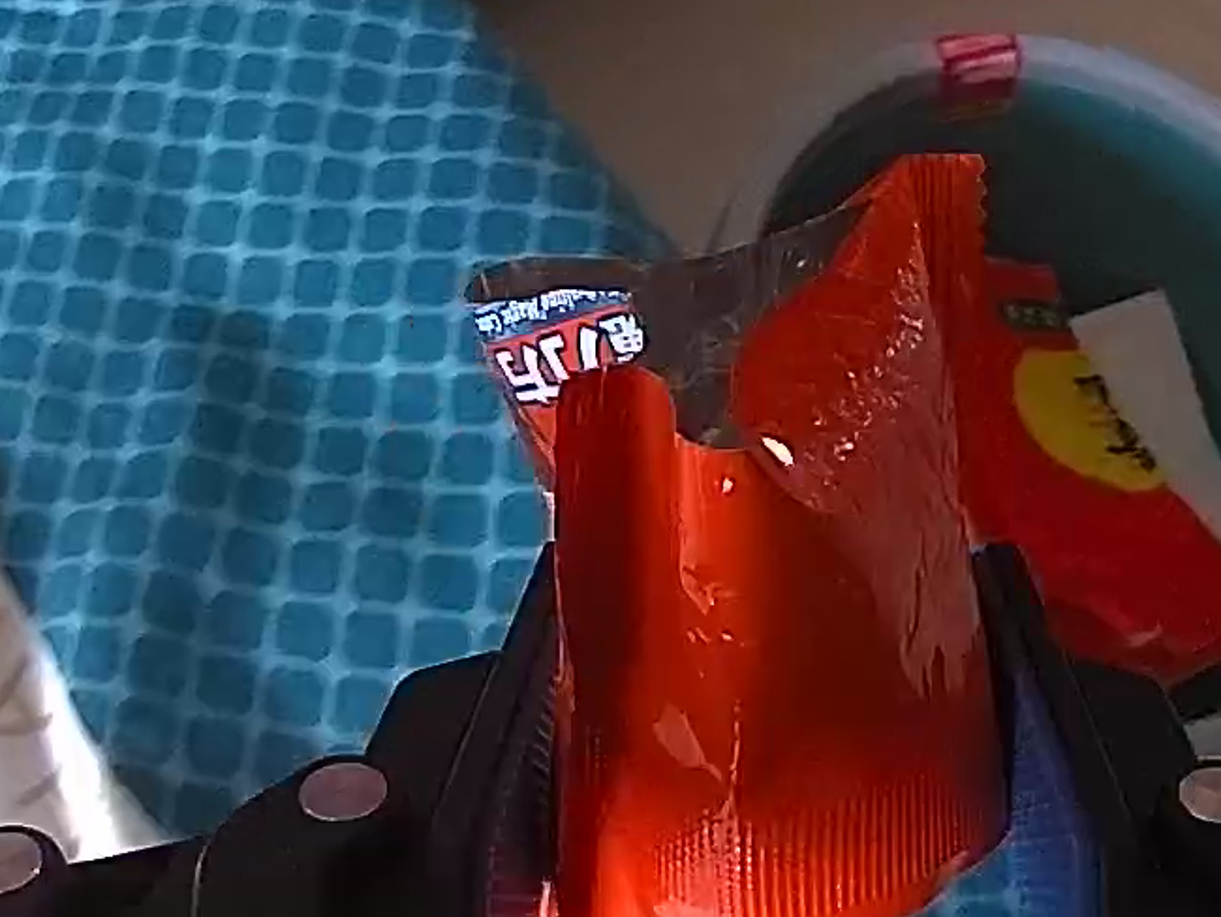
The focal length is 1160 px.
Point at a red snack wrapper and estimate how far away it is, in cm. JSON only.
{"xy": [778, 746], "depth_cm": 8.5}
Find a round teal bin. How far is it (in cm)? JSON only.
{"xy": [1122, 179], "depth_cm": 40.5}
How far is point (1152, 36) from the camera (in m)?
1.036
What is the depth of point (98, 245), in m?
0.205
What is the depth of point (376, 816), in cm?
7.0
